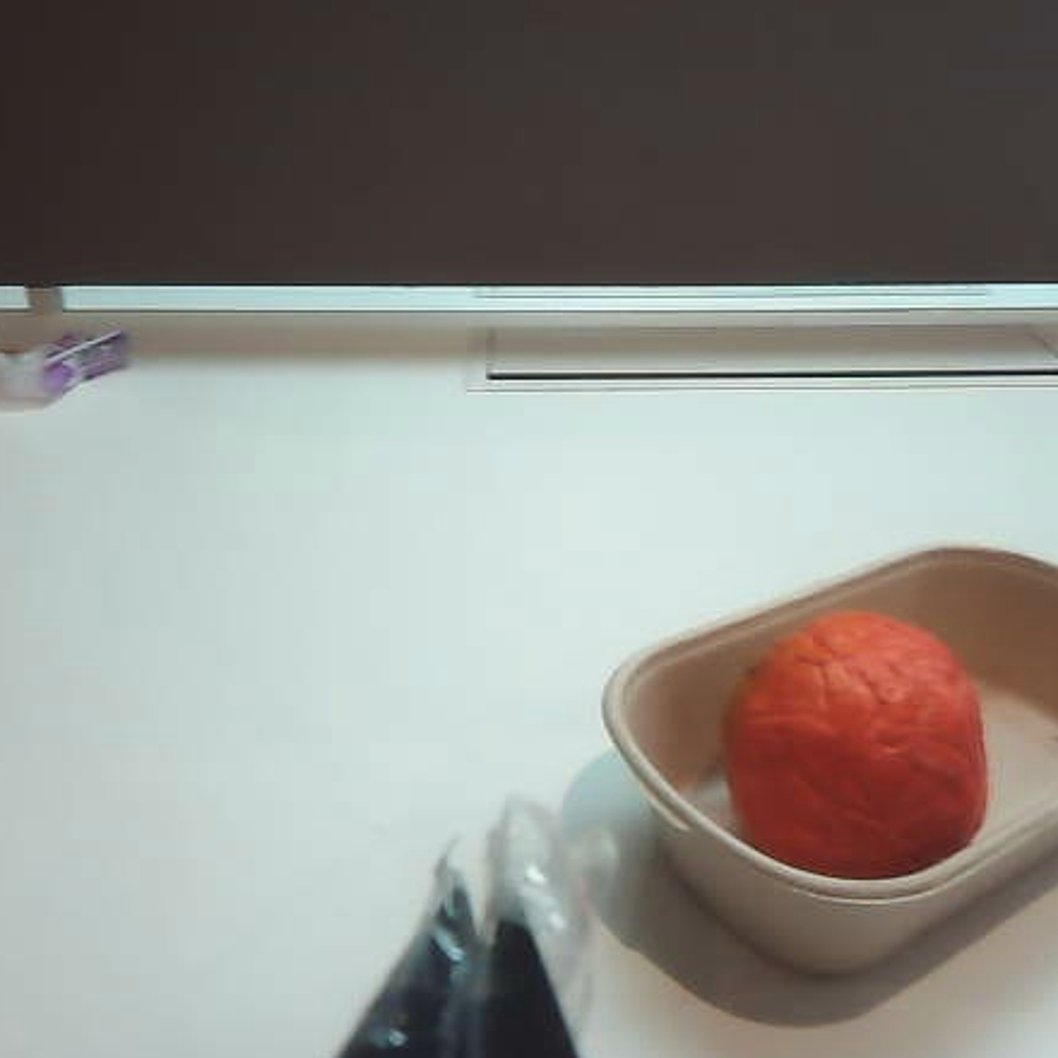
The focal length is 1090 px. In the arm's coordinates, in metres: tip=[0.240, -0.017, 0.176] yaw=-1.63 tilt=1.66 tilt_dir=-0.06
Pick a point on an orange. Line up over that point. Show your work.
Orange: at (854, 732)
Going straight down, the gripper lands: below the picture
Offset right in the picture ≈ 0.075 m
Offset up in the picture ≈ 0.157 m
Picture right, in the arm's axes = (cos(yaw), sin(yaw)) = (cos(-1.63), sin(-1.63)) = (-0.059, -0.998)
Picture up, in the arm's axes = (-sin(yaw), cos(yaw)) = (0.998, -0.059)
Move = offset right · picture right + offset up · picture up = 0.075 · (-0.059, -0.998) + 0.157 · (0.998, -0.059) = (0.152, -0.084) m
Goal = tip + move = (0.240, -0.017) + (0.152, -0.084) = (0.392, -0.101) m
Length of the move = √(0.152² + (-0.084)²) = 0.174 m
Lined up before moving (within 0.02 m)? 0.174 ≥ 0.02, so no
